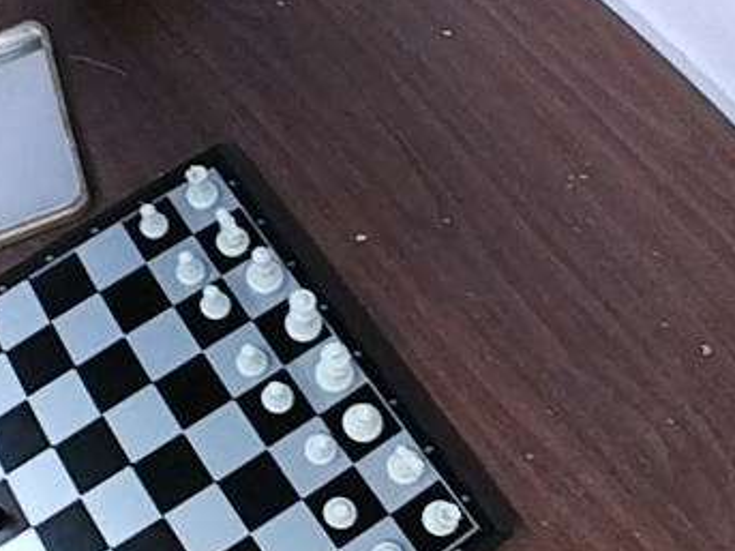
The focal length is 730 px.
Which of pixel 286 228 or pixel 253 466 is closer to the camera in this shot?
pixel 253 466

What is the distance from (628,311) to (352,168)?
0.192m

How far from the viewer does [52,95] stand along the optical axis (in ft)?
1.506

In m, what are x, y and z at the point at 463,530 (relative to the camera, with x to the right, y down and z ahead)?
(0.049, 0.128, 0.350)

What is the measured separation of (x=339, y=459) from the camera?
0.361 meters

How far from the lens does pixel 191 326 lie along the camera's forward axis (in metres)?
0.384

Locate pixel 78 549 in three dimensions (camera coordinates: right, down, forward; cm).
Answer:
(-14.6, 13.9, 33.1)

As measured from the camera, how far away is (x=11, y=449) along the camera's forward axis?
34.8 cm

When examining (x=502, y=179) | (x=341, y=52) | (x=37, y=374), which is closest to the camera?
(x=37, y=374)

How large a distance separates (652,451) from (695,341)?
7.7 cm

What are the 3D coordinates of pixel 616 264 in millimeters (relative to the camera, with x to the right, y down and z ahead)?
(155, -7, 437)

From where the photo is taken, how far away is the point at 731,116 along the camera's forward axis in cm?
51.6

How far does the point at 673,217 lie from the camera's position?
1.492 feet

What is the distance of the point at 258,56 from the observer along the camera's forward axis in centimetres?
48.3

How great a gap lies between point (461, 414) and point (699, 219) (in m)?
0.216

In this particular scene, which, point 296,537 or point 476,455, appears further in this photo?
point 476,455

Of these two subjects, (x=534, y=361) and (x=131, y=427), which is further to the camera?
(x=534, y=361)

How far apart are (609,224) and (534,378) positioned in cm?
11.8

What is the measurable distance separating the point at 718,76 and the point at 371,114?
28.4 centimetres

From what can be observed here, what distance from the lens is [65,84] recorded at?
0.465 m

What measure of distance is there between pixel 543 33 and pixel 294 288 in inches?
10.92

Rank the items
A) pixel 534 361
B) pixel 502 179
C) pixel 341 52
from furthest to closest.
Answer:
pixel 341 52, pixel 502 179, pixel 534 361

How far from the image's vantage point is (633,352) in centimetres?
41.4
